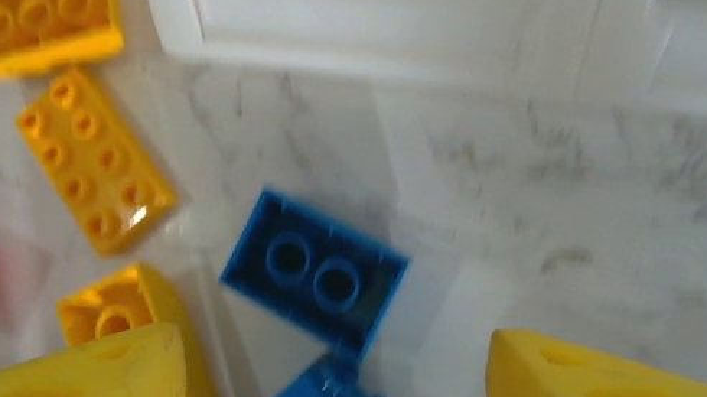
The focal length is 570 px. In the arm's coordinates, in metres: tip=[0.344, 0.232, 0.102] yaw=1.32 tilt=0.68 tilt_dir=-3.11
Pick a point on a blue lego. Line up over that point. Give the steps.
Blue lego: at (328, 277)
Where the gripper would land: (400, 313)
Offset right in the image ≈ -0.018 m
Offset up in the image ≈ 0.011 m
Image right, in the arm's axes = (cos(yaw), sin(yaw)) = (cos(1.32), sin(1.32)) = (0.248, 0.969)
Image up, in the arm's axes = (-sin(yaw), cos(yaw)) = (-0.969, 0.248)
Move = offset right × image right + offset up × image up = -0.018 × (0.248, 0.969) + 0.011 × (-0.969, 0.248) = (-0.015, -0.015) m
New position = tip + move = (0.344, 0.232) + (-0.015, -0.015) = (0.329, 0.217) m
Length of the move = √((-0.015)² + (-0.015)²) = 0.021 m
Lined up to begin with (within 0.02 m)? 0.021 ≥ 0.02, so no
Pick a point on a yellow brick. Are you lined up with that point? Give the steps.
Yellow brick: at (33, 20)
Where the gripper would land: (400, 313)
Offset right in the image ≈ -0.127 m
Offset up in the image ≈ 0.100 m
Image right, in the arm's axes = (cos(yaw), sin(yaw)) = (cos(1.32), sin(1.32)) = (0.248, 0.969)
Image up, in the arm's axes = (-sin(yaw), cos(yaw)) = (-0.969, 0.248)
Move = offset right × image right + offset up × image up = -0.127 × (0.248, 0.969) + 0.100 × (-0.969, 0.248) = (-0.128, -0.098) m
New position = tip + move = (0.344, 0.232) + (-0.128, -0.098) = (0.216, 0.134) m
Length of the move = √((-0.128)² + (-0.098)²) = 0.161 m
Lined up (within 0.02 m)? 0.161 ≥ 0.02, so no
